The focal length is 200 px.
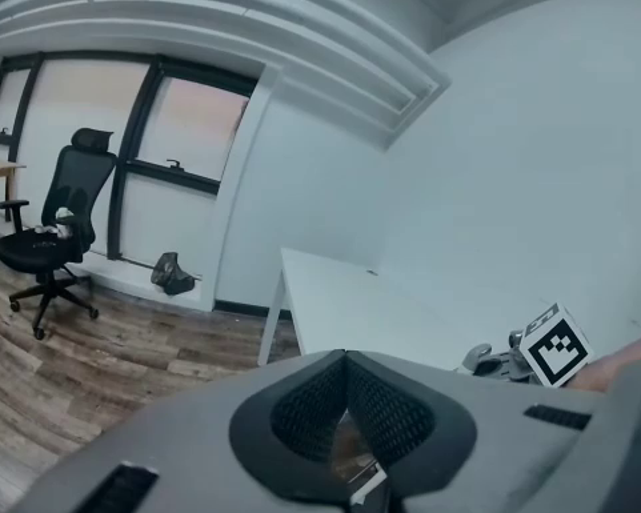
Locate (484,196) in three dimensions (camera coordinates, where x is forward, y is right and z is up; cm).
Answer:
(63.5, 65.2, 24.3)

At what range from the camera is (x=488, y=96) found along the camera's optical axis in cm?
61.7

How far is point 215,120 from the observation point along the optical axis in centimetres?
131.2

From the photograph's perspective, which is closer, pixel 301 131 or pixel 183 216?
pixel 301 131

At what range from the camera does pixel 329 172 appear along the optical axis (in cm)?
139.5

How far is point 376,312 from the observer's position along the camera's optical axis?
0.645 metres

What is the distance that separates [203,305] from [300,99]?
1667mm

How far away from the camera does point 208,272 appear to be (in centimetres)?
140.3

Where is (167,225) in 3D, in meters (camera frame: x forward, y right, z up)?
(1.473, -1.264, 0.242)

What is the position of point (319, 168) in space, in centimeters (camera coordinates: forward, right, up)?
(136.9, -1.9, 62.7)

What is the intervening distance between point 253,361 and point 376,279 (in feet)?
3.054

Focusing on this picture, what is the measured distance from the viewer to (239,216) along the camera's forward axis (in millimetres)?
1361

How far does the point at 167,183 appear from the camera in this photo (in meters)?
1.367

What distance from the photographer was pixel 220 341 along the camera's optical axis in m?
1.264

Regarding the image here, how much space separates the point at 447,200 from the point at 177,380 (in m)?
1.642

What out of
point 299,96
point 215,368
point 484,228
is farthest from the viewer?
point 299,96

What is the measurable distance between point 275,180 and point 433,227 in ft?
3.436

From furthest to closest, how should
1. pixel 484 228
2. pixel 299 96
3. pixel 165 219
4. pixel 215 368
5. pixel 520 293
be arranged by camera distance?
pixel 165 219 > pixel 299 96 > pixel 215 368 > pixel 484 228 > pixel 520 293

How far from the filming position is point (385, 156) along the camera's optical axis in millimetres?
1419

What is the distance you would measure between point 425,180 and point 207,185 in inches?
60.45

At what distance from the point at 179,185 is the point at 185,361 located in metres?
1.255

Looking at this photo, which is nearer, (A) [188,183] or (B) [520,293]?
(B) [520,293]

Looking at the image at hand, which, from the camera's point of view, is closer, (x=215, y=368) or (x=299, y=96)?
(x=215, y=368)
